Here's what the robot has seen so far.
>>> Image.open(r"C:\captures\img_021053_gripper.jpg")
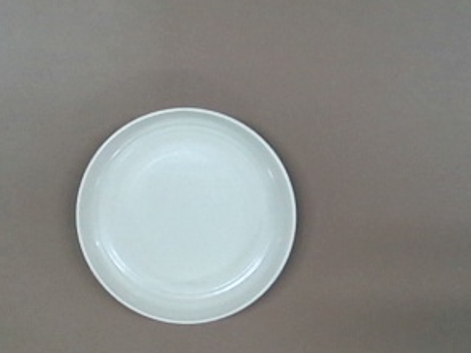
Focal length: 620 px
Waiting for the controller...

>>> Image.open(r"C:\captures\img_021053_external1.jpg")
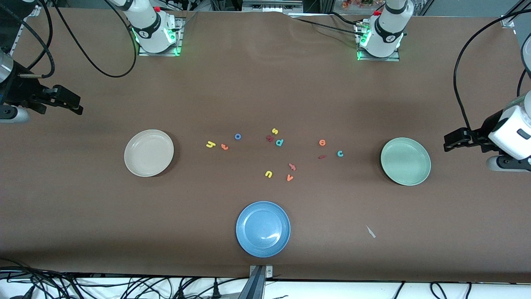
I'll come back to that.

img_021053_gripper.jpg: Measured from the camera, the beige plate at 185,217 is 0.583 meters away.
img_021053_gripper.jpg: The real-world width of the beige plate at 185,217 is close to 0.200 meters.
